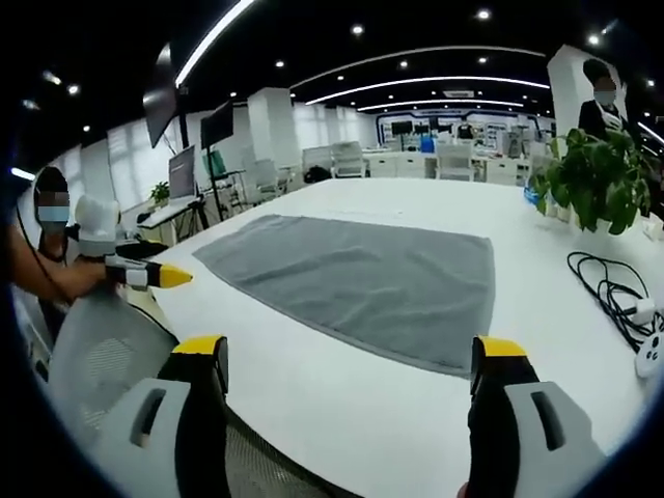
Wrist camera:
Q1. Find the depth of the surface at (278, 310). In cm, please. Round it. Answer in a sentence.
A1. From the viewpoint of this photo, the surface at (278, 310) is 32 cm away.

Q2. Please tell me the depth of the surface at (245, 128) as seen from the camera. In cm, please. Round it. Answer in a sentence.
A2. The surface at (245, 128) sits 444 cm from the camera.

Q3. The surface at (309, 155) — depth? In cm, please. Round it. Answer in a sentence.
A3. In camera coordinates, the surface at (309, 155) has a depth of 318 cm.

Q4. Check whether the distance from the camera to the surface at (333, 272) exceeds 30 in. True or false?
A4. False.

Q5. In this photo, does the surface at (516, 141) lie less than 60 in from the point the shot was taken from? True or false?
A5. False.

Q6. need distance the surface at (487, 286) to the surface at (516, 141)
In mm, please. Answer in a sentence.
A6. The segment joining the surface at (487, 286) and the surface at (516, 141) has a length of 3667 mm.

